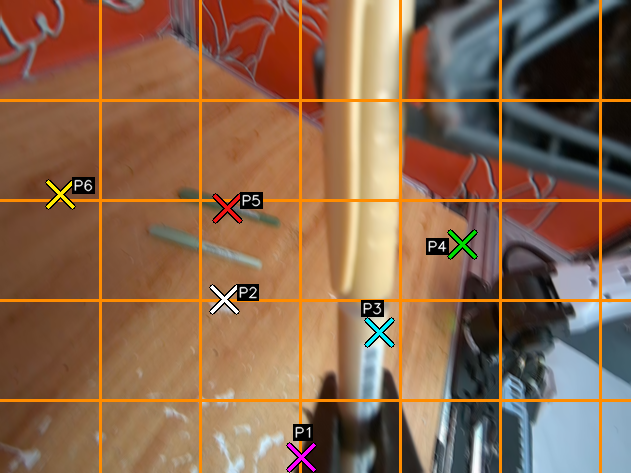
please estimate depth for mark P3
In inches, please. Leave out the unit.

2.4

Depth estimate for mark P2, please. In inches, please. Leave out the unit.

14.9

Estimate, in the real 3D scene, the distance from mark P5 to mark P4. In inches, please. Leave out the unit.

16.3

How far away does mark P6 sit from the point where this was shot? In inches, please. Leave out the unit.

15.6

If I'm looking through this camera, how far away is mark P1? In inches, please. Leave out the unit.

2.7

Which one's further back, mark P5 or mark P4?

mark P4

